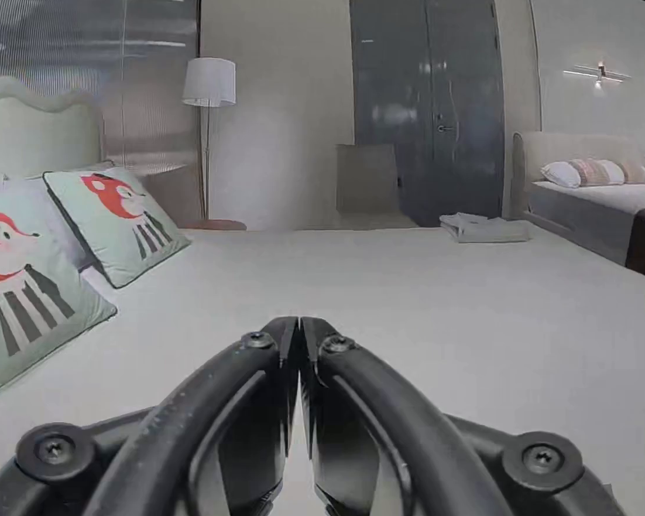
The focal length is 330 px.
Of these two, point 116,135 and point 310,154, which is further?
point 310,154

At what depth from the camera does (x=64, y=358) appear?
0.497m

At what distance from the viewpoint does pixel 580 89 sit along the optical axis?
97.95 inches

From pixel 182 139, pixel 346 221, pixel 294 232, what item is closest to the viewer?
pixel 294 232

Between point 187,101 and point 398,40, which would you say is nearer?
point 187,101

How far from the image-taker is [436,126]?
269.9 cm

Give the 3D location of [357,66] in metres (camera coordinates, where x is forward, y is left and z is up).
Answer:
(2.513, -0.324, 1.623)

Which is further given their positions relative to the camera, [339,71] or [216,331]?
[339,71]

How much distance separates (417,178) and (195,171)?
6.395ft

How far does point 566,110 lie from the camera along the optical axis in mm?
2570

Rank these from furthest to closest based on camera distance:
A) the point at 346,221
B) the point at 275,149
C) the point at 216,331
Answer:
the point at 275,149 → the point at 346,221 → the point at 216,331

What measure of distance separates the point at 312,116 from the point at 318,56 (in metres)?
0.543

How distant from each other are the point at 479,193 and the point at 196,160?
8.573 feet

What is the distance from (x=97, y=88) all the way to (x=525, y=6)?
12.299 ft

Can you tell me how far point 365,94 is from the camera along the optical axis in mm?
2599

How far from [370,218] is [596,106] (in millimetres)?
3033

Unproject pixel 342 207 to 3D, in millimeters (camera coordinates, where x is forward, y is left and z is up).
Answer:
(1997, -123, 302)

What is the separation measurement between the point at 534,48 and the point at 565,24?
57.5cm

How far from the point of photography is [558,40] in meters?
2.327

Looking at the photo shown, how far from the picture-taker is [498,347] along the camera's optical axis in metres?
0.565

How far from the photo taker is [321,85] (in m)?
2.562

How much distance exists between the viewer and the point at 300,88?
2.564 metres

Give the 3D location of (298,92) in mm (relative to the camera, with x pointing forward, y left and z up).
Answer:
(2577, 198, 1394)
